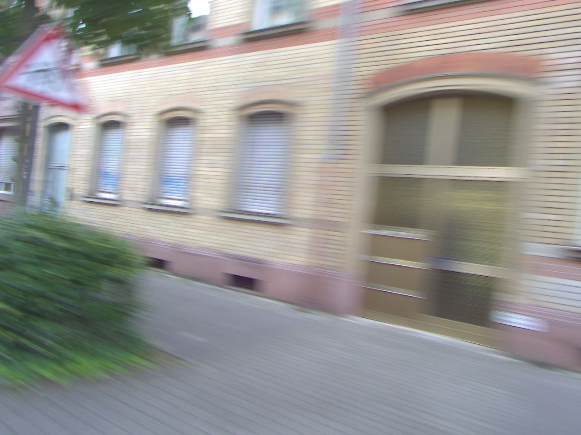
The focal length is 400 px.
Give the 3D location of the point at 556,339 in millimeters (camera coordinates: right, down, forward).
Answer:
(3256, 1439, 4763)

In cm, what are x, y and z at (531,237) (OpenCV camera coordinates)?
(309, 25, 505)

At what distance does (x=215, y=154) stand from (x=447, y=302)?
16.9 ft

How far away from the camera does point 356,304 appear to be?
21.4 feet

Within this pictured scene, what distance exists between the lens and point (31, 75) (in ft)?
12.1

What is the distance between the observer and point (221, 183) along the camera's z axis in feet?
26.5

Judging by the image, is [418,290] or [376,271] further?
[376,271]

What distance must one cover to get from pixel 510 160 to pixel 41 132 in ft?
39.2

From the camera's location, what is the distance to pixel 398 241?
625cm

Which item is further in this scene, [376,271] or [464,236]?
[376,271]

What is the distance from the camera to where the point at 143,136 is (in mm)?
9484

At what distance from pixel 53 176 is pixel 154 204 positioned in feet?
15.2

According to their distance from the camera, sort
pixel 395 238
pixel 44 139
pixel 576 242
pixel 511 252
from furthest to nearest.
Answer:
pixel 44 139
pixel 395 238
pixel 511 252
pixel 576 242

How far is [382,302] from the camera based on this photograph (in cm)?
625

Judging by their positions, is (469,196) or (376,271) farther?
(376,271)

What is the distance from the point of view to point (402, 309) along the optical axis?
608 centimetres

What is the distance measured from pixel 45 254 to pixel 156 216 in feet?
18.6

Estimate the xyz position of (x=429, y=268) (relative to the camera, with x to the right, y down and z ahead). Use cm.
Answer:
(206, 73, 587)

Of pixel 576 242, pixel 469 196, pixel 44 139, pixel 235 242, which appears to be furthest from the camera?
pixel 44 139

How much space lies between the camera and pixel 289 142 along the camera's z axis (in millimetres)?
7282

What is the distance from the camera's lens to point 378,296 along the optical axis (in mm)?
6305

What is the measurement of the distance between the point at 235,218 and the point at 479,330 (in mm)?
4574

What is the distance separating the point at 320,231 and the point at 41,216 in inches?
372
